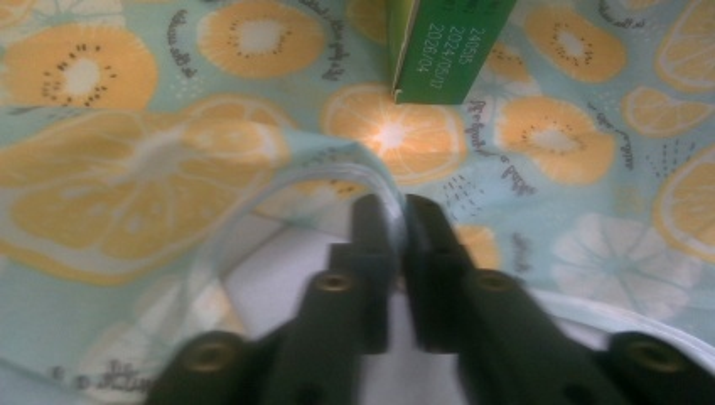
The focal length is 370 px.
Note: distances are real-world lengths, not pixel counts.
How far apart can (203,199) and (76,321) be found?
1.48 inches

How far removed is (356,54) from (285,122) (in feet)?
0.15

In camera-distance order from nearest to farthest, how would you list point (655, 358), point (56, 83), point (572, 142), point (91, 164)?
point (655, 358), point (91, 164), point (56, 83), point (572, 142)

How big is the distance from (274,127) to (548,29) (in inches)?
5.61

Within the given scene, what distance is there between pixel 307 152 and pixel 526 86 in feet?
0.34

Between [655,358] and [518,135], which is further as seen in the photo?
[518,135]

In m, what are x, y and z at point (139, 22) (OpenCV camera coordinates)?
(-0.080, -0.066, 0.133)

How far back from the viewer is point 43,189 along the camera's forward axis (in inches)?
3.41

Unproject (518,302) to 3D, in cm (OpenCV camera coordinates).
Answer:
(2.9, 1.8, 6.5)

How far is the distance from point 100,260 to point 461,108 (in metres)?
0.12

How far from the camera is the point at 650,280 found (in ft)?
0.34

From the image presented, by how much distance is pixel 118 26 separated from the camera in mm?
130

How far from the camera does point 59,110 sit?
3.69 inches

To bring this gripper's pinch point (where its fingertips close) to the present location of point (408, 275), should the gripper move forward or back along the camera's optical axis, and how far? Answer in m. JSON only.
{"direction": "back", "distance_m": 0.029}

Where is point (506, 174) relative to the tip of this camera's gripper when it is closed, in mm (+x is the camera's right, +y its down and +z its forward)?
(43, -17, 16)

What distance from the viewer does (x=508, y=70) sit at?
0.15m

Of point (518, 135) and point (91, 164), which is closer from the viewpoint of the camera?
point (91, 164)

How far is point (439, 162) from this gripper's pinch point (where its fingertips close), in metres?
0.03

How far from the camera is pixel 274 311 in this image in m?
0.09

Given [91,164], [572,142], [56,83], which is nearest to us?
[91,164]

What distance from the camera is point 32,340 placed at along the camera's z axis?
7.7cm

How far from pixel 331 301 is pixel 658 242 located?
0.418 feet

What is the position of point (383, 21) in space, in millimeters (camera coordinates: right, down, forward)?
(11, -77, 154)

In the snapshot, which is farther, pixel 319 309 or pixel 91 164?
pixel 91 164

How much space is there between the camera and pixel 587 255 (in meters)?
0.12

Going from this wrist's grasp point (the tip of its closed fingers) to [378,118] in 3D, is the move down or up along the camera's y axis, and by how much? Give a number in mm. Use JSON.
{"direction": "up", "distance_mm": 38}

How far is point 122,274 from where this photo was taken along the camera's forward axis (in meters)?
0.09
